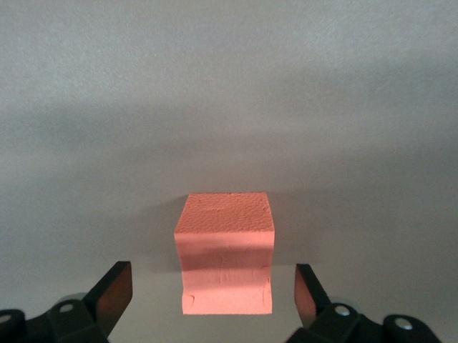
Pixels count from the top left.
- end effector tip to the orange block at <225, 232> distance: 31 millimetres
